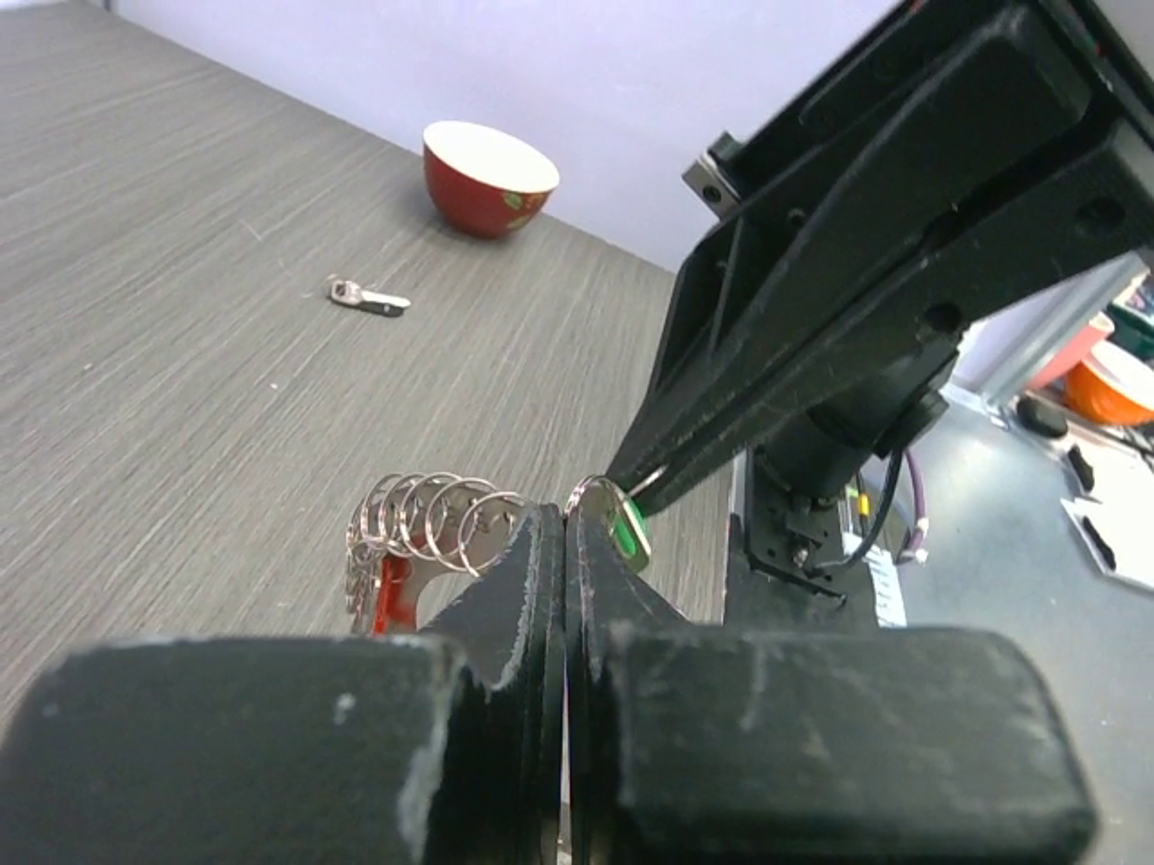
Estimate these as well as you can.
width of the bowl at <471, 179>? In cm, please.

roughly 10.2cm

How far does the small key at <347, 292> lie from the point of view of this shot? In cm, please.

Looks like 48.2cm.

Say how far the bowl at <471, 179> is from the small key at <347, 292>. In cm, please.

Roughly 14.2cm in a straight line.

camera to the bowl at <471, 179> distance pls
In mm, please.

About 548mm from the camera.

